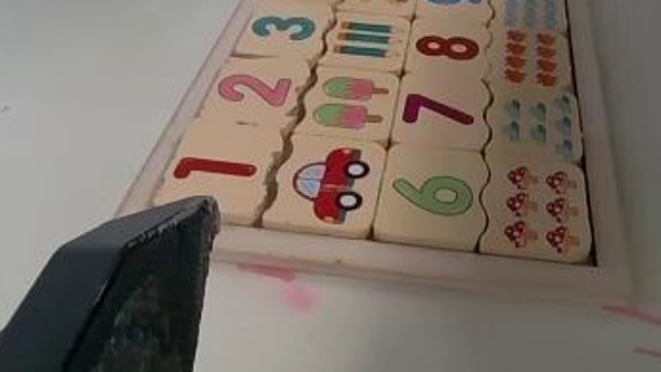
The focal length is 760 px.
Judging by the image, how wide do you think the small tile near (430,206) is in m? Approx. 0.027m
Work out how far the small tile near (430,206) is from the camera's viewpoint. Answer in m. Approx. 0.200m
